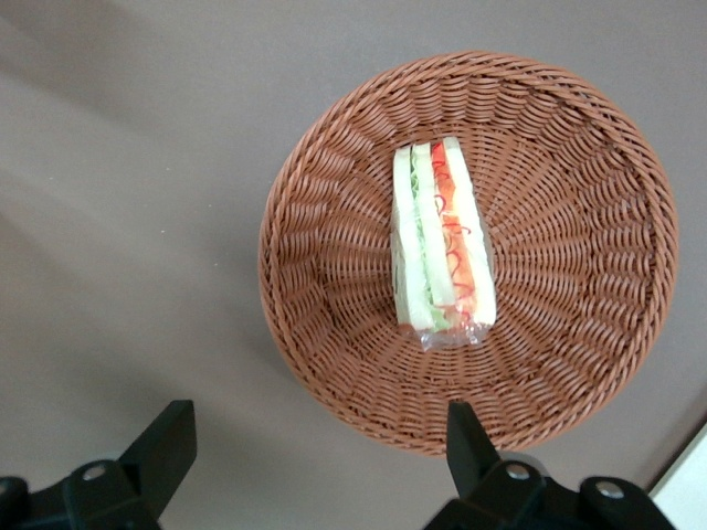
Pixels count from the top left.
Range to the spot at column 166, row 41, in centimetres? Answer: about 34cm
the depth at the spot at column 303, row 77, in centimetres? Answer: about 34cm
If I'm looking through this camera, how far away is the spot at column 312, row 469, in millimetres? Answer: about 401mm
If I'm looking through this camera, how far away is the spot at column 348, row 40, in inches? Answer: about 13in
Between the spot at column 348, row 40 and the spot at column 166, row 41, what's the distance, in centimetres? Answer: about 15cm
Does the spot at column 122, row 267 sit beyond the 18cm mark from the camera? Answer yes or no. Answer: yes
